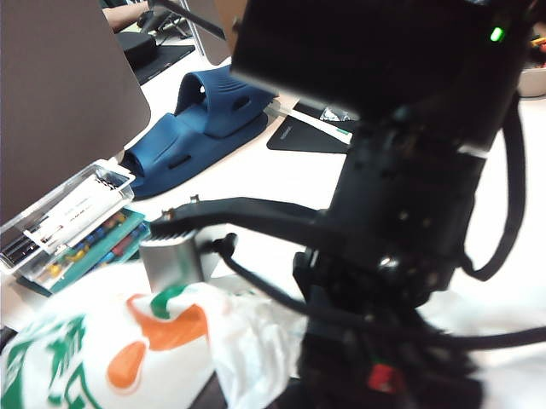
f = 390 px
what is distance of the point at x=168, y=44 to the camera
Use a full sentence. Seen from the camera, the point at x=168, y=44 lies at a depth of 45.3in.
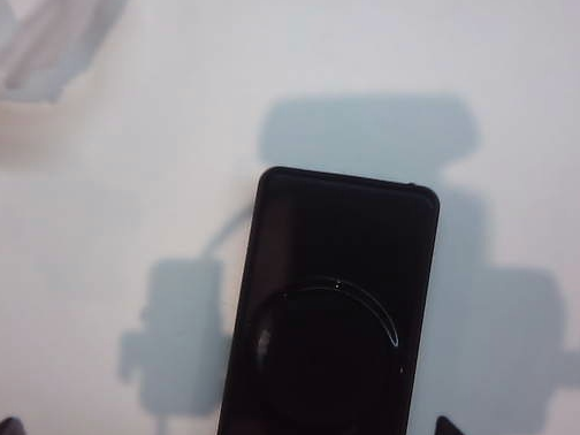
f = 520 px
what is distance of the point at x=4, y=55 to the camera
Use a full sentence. Seen from the camera, the point at x=4, y=55 lies at a depth of 9.1in.
